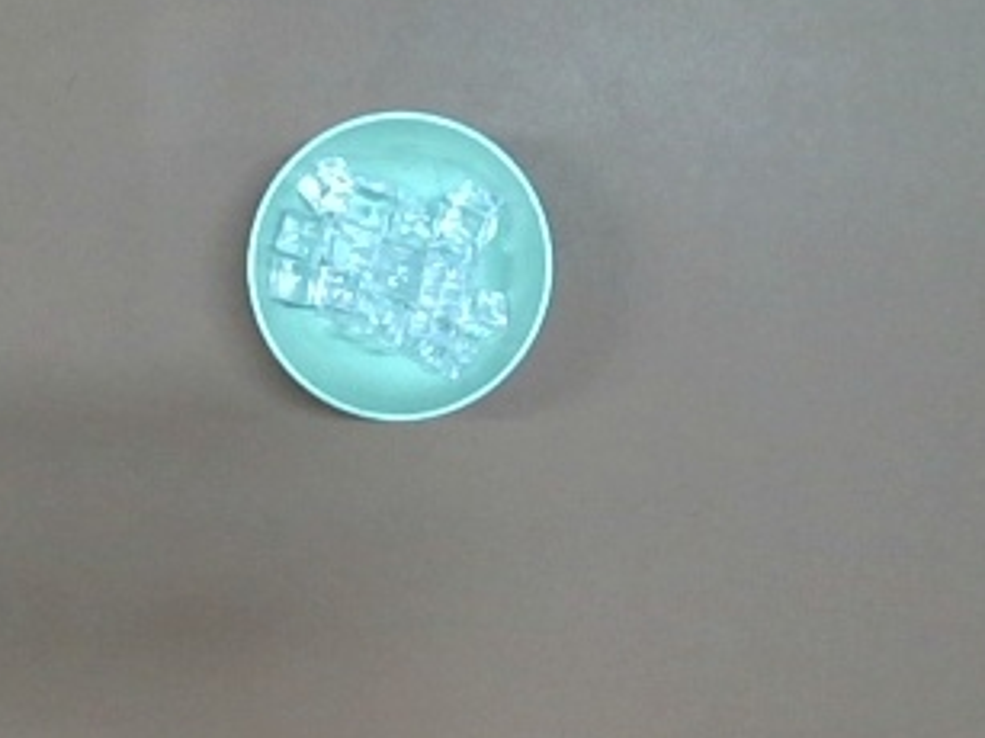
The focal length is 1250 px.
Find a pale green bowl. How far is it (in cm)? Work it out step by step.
Location: (283, 341)
Edge pixels: (401, 113), (401, 421)
Size in the image = 421 - 113 = 308 px
Physical size: about 13.6 cm
Depth = focal length * physical size / size in the image = 1250 * 13.6 / 308 = 55.2 cm
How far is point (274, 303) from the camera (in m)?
0.567
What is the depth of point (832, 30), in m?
0.569
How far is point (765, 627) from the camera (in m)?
0.641
